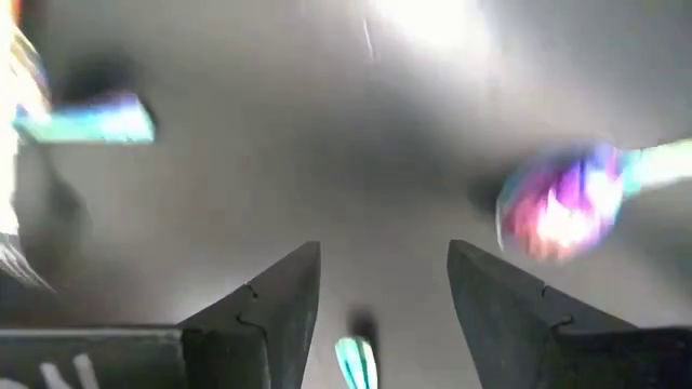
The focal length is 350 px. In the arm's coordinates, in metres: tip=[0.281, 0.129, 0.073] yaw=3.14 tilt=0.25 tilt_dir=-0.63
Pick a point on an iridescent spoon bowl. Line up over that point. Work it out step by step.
Iridescent spoon bowl: pixel (560, 208)
Where the gripper would land: (399, 202)
Gap right in the picture ≈ 0.075 m
Gap up in the picture ≈ 0.001 m
Picture right, in the arm's axes = (cos(yaw), sin(yaw)) = (cos(3.14), sin(3.14)) = (-1.000, 0.002)
Picture up, in the arm's axes = (-sin(yaw), cos(yaw)) = (-0.002, -1.000)
Move = gap right × picture right + gap up × picture up = 0.075 × (-1.000, 0.002) + 0.001 × (-0.002, -1.000) = (-0.075, -0.001) m
New position = tip + move = (0.281, 0.129) + (-0.075, -0.001) = (0.206, 0.128) m
Length of the move = √((-0.075)² + (-0.001)²) = 0.075 m
Lined up already (within 0.02 m)? 0.075 ≥ 0.02, so no
